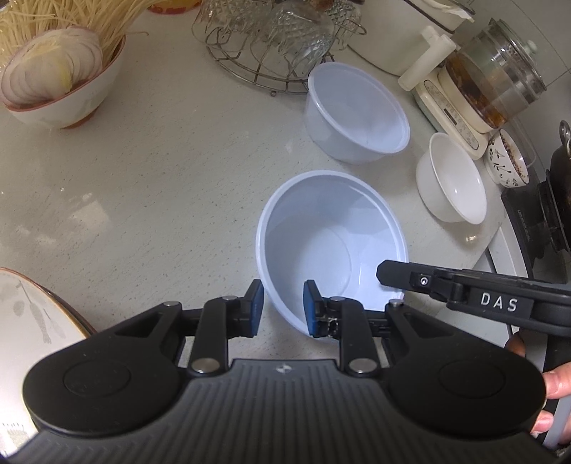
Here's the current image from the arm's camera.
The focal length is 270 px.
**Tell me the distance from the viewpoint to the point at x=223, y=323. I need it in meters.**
0.082 meters

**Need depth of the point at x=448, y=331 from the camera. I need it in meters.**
0.070 meters

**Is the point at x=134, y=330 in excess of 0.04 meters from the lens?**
yes

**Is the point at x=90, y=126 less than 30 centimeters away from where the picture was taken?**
yes

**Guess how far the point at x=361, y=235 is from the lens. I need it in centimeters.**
21.1 centimeters

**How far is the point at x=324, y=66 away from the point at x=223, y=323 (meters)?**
0.251 meters

